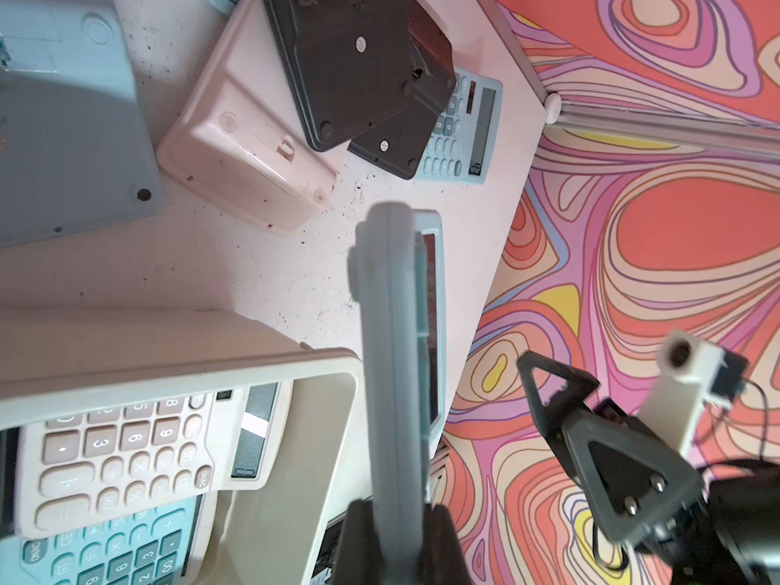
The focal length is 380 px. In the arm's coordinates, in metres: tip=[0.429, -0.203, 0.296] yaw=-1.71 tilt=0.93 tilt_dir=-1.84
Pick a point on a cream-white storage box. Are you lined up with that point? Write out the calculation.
Cream-white storage box: pixel (121, 378)
Spot straight below the gripper: (74, 247)
Error right in the picture ≈ -0.025 m, ignoring height (the point only appears right of the landing spot because of the viewpoint)
Error up in the picture ≈ -0.010 m
Picture right, in the arm's axes = (cos(yaw), sin(yaw)) = (cos(-1.71), sin(-1.71)) = (-0.139, -0.990)
Picture up, in the arm's axes = (-sin(yaw), cos(yaw)) = (0.990, -0.139)
Move = error right · picture right + error up · picture up = -0.025 · (-0.139, -0.990) + (-0.010) · (0.990, -0.139) = (-0.006, 0.026) m
Goal = tip + move = (0.429, -0.203) + (-0.006, 0.026) = (0.423, -0.177) m
Length of the move = √((-0.006)² + 0.026²) = 0.027 m
Lined up (within 0.02 m)? 0.027 ≥ 0.02, so no
